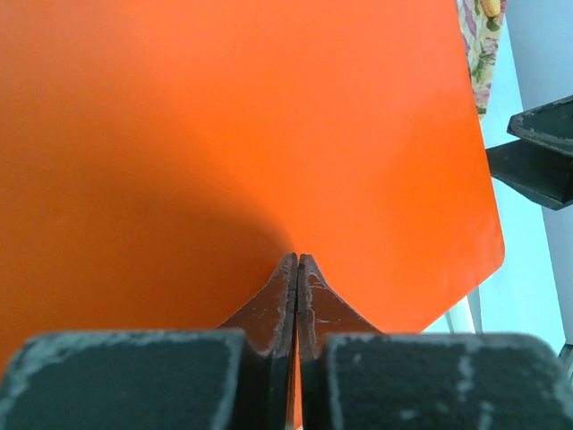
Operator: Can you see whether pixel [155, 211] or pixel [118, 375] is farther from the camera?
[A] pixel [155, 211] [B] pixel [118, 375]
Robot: [A]
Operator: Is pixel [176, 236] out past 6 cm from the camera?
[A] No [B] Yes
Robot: [B]
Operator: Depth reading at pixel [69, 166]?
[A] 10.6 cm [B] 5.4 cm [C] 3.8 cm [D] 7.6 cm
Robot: [A]
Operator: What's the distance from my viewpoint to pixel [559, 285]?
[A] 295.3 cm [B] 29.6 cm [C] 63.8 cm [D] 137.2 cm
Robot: [C]
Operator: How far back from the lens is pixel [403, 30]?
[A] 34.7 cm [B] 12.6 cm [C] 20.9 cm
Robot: [C]
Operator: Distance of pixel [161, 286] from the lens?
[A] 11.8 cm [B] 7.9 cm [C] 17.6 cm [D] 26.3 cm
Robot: [A]
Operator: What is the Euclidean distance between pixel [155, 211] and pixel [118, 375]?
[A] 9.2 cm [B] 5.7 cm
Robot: [A]
